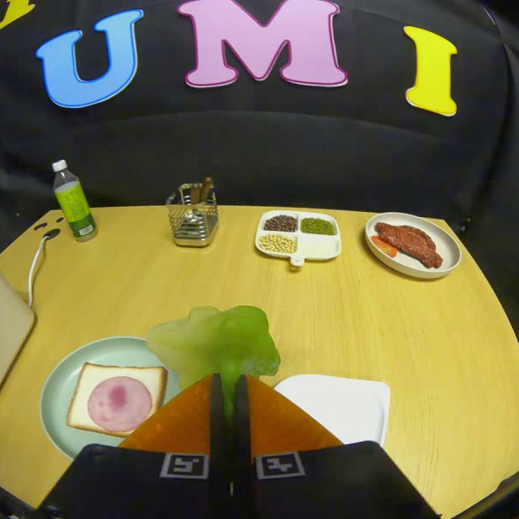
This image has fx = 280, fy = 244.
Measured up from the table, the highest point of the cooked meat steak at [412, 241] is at 0.052m.
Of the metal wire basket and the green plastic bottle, the metal wire basket is less tall.
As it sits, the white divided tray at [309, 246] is 0.024m tall.
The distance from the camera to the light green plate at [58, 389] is 0.270m.
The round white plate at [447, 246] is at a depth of 0.445m.
